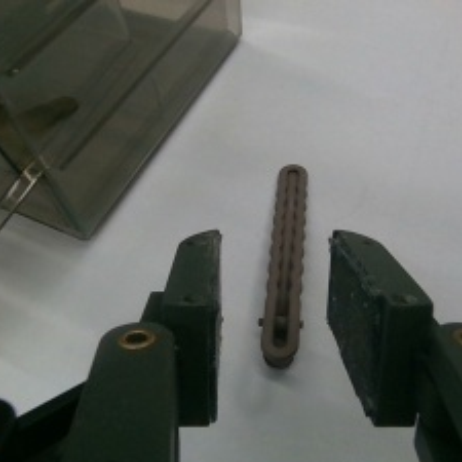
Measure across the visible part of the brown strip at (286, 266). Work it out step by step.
Real size ≈ 1.0 cm
Edge pixels: (270, 266), (303, 267)
Apparent size = √((303 - 270)² + (267 - 266)²) = 33 px
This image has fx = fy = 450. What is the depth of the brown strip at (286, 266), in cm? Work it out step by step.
Distance = focal length · real size / apparent size = 450 · 1.0 / 33 = 13.6 cm
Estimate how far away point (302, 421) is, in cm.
12.6
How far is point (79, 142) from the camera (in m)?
0.138
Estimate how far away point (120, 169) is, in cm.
16.4
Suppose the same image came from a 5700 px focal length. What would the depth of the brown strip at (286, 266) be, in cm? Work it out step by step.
Distance = focal length · real size / apparent size = 5700 · 1.0 / 33 = 172.7 cm
